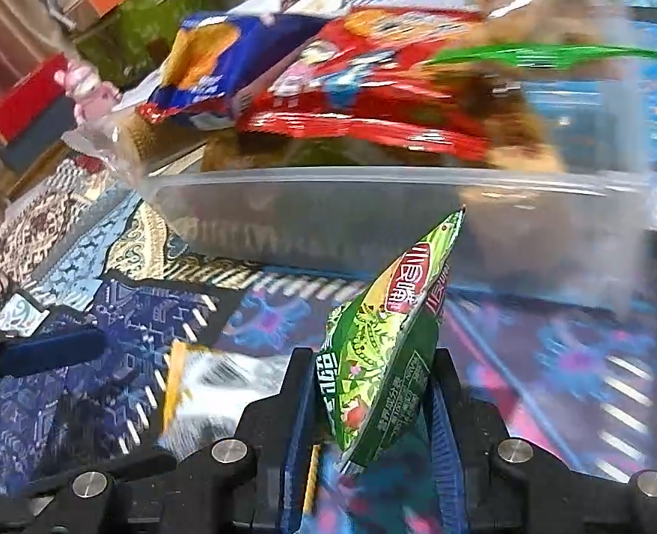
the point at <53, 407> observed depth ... 24.2 centimeters.
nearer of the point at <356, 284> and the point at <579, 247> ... The point at <579, 247>.
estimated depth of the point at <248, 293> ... 24.0 centimeters.
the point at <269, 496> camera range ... 6.9 centimeters.
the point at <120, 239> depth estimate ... 34.4 centimeters.
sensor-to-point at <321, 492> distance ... 15.0 centimeters.
